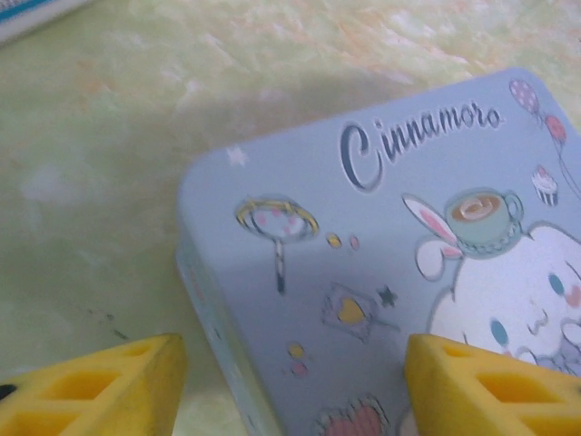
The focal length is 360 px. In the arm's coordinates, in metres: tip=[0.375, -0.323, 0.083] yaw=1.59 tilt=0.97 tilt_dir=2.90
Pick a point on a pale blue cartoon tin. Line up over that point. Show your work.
Pale blue cartoon tin: at (348, 233)
Where the gripper would land: (294, 329)
Offset right in the image ≈ 0.011 m
Offset up in the image ≈ 0.025 m
Image right, in the arm's axes = (cos(yaw), sin(yaw)) = (cos(1.59), sin(1.59)) = (-0.019, 1.000)
Image up, in the arm's axes = (-sin(yaw), cos(yaw)) = (-1.000, -0.019)
Move = offset right × image right + offset up × image up = 0.011 × (-0.019, 1.000) + 0.025 × (-1.000, -0.019) = (-0.025, 0.011) m
Goal = tip + move = (0.375, -0.323) + (-0.025, 0.011) = (0.350, -0.312) m
Length of the move = √((-0.025)² + 0.011²) = 0.027 m
Lined up before the move (within 0.02 m)? 0.027 ≥ 0.02, so no
